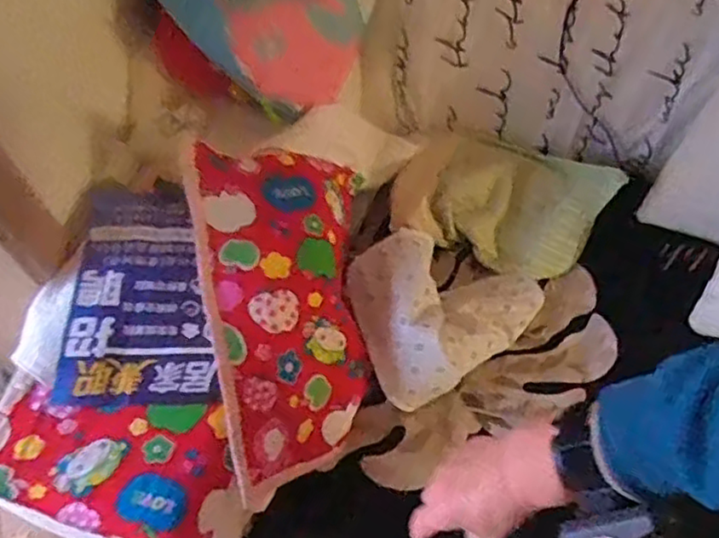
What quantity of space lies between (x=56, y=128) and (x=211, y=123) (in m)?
0.273

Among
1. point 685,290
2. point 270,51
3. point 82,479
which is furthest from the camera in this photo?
point 685,290

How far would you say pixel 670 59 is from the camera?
3.151ft

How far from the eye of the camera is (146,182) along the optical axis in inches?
34.79

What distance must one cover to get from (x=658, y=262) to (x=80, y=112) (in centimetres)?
89.9

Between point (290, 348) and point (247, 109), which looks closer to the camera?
point (290, 348)

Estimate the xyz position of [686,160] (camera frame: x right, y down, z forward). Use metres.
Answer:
(0.490, -0.163, 1.019)

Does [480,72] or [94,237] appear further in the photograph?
[480,72]

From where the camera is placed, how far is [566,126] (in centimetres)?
103.6

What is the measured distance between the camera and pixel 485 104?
3.439 ft

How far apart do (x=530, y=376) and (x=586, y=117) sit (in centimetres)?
40.4

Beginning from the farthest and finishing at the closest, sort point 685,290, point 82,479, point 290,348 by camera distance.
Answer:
point 685,290 > point 290,348 > point 82,479

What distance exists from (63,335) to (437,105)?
635mm

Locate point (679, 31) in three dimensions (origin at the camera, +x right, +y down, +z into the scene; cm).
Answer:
(44.2, -32.8, 93.8)

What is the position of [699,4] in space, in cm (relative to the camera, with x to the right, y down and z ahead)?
(45.7, -35.5, 91.1)

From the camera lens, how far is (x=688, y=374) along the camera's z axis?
16.08 inches

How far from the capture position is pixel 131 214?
0.852 meters

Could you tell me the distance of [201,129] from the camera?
0.948 metres

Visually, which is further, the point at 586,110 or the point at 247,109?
the point at 586,110

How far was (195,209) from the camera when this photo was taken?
83.0cm

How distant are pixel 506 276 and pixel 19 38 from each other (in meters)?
0.786

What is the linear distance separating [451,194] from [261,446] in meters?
0.466

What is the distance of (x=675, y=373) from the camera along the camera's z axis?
1.372 feet
